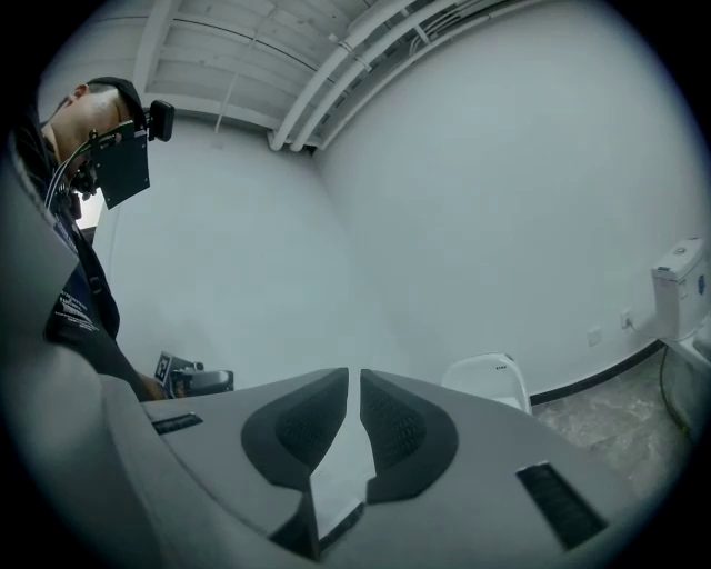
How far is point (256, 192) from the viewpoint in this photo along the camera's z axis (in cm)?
117.4

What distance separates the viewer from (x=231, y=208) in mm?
964

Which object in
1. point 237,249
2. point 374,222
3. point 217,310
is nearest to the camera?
point 217,310

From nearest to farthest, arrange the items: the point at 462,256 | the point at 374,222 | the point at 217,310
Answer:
the point at 217,310 → the point at 462,256 → the point at 374,222

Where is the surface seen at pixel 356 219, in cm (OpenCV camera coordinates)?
(-0.2, -69.5, 173.5)

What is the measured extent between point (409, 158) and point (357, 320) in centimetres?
152.7

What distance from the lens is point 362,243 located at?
1.709 m

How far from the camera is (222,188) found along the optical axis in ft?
3.166

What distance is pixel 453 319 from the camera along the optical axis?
1.230 m

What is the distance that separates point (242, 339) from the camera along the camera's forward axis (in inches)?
28.24

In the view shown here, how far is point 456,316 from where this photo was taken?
1.218m

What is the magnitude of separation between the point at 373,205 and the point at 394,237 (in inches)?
16.40

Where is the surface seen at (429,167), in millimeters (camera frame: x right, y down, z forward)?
(625, -1000, 1201)

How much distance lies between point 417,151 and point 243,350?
1.951 meters

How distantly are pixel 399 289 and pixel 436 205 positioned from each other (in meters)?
0.793

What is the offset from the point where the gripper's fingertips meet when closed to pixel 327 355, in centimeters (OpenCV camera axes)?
(-17.7, 39.6, 90.1)

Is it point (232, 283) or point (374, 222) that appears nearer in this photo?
point (232, 283)

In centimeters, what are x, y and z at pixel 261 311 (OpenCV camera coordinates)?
(-52.1, 15.2, 84.8)

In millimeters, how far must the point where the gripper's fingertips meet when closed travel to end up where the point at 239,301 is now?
914

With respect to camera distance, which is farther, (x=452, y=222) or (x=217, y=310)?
(x=452, y=222)

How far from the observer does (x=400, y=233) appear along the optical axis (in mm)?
1450

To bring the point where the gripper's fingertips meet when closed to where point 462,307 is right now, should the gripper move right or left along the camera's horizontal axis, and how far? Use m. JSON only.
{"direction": "right", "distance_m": 0.842}

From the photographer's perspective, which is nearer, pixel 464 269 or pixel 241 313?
pixel 241 313

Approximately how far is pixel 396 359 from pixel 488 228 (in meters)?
1.304

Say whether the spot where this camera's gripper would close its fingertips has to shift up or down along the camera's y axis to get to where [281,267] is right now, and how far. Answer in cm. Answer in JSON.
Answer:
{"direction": "up", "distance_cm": 16.6}

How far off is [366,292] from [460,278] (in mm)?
812

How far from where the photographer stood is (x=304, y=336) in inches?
37.96
